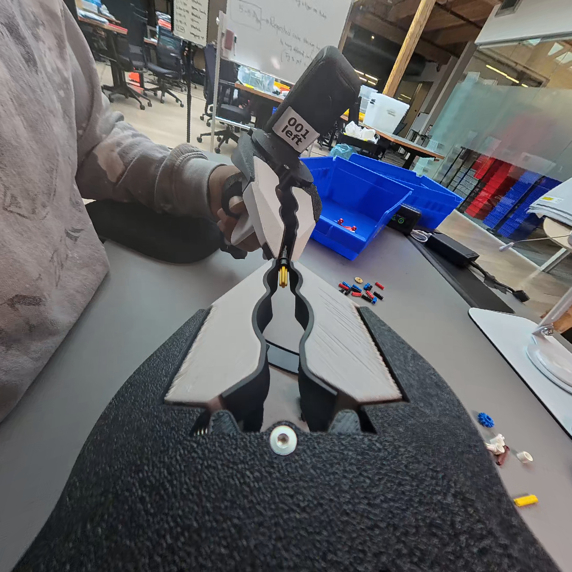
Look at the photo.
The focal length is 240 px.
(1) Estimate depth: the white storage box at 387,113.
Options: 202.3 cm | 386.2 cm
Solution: 386.2 cm
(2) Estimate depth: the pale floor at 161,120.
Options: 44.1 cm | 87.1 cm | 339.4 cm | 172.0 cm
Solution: 339.4 cm
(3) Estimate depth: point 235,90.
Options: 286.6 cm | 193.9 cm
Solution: 286.6 cm
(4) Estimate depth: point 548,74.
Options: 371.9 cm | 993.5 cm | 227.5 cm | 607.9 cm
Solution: 371.9 cm
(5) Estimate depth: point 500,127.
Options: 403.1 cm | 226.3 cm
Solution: 403.1 cm
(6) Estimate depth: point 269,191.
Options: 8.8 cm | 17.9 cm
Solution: 17.9 cm
